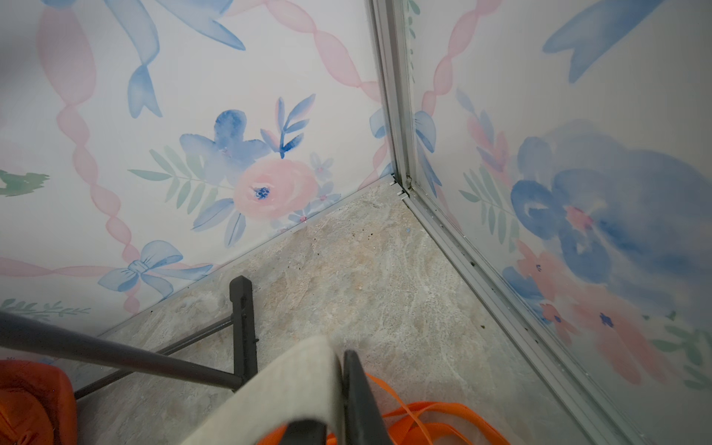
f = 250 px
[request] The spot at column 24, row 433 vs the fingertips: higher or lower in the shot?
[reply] lower
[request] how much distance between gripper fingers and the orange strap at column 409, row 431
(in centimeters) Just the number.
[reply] 22
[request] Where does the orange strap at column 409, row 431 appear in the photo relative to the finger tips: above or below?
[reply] below
